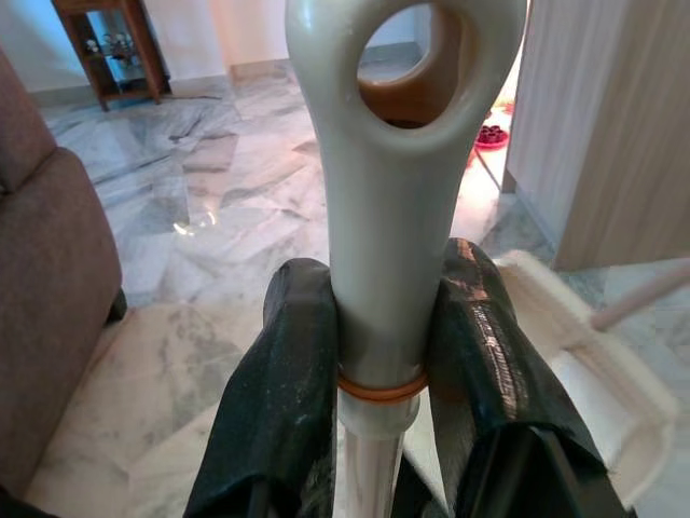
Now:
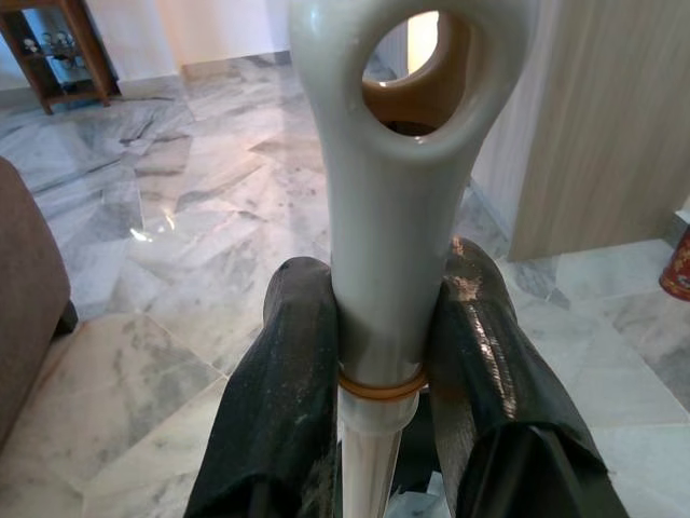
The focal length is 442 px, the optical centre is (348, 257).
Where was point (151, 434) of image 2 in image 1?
[194, 421]
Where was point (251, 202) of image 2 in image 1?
[294, 201]
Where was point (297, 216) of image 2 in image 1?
hidden
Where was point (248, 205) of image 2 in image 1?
[291, 204]
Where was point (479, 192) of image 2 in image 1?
[525, 199]
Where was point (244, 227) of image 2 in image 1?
[287, 225]
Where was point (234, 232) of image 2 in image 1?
[277, 230]
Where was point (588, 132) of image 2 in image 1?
[647, 140]
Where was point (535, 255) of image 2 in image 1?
[582, 265]
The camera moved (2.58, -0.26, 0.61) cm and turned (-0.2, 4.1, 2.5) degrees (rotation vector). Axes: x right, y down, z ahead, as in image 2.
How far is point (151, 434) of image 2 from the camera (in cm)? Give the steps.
Same point in image 1: (194, 421)
Lens distortion: small
With the camera's turn undone = (194, 421) rotated by (0.2, -4.1, -2.5) degrees = (165, 431)
Parallax in x = 165 - 151 = 14 px
Pixels from centre = 165 - 348 = -183 px
Depth = (focal length * move right - pixels from centre * move ahead) / parallax = (442 * 2.58 - (-183) * 0.61) / 14 = (1140.36 - (-111.63)) / 14 = 1251.99 / 14 = 89.4 cm
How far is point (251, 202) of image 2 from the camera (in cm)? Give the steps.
Same point in image 1: (294, 201)
Lens distortion: small
With the camera's turn undone = (294, 201) rotated by (0.2, -4.1, -2.5) degrees = (259, 202)
Parallax in x = 259 - 251 = 8 px, too small to triangulate
Depth by eye ≈ 148.5 cm
